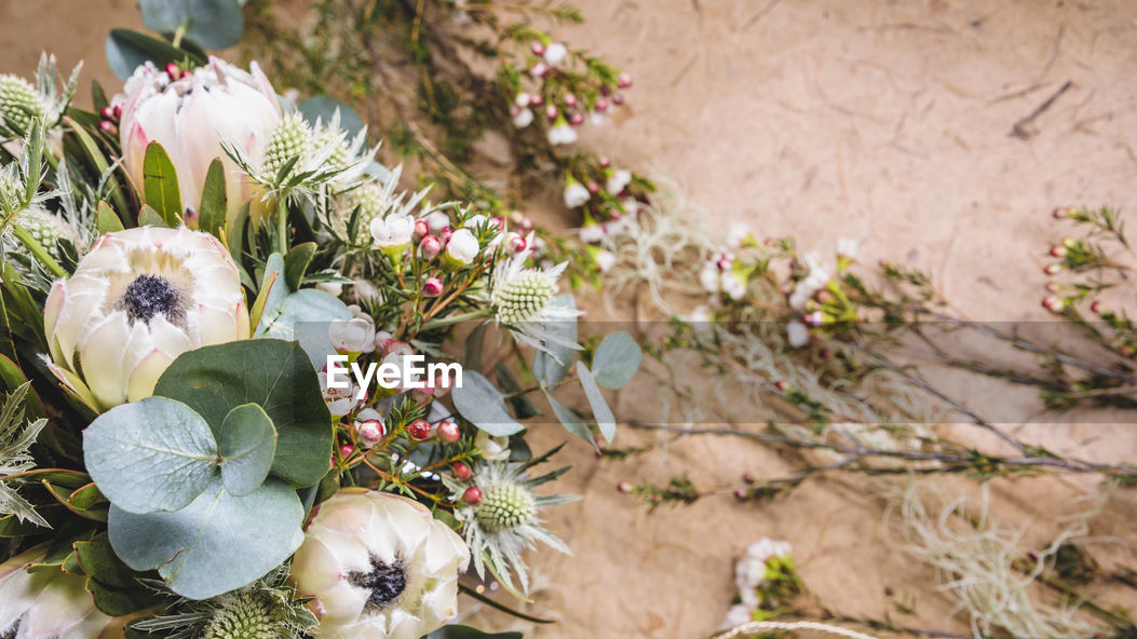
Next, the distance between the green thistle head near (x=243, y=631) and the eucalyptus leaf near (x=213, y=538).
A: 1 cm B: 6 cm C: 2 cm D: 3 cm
D
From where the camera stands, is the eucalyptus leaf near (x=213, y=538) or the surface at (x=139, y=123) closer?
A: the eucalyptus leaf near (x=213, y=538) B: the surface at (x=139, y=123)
A
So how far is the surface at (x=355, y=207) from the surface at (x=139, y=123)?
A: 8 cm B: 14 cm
A
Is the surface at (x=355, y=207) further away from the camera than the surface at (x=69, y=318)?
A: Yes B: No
A
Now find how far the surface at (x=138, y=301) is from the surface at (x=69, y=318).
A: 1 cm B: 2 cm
B
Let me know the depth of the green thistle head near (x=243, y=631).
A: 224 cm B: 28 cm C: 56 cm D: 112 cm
B
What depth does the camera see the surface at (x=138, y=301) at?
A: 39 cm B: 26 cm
B
